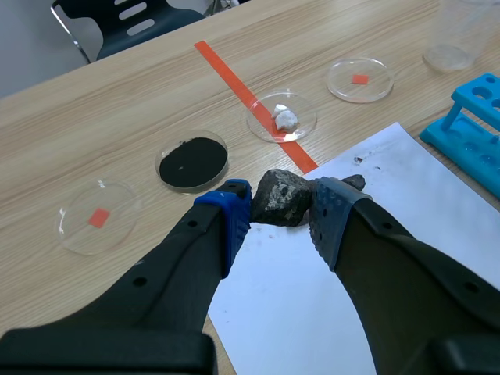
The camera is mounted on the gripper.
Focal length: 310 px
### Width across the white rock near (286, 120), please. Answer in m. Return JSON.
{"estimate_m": 0.03}

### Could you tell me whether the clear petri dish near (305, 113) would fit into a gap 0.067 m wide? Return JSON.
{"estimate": false}

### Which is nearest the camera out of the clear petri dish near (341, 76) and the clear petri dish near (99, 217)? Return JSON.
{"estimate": "clear petri dish near (99, 217)"}

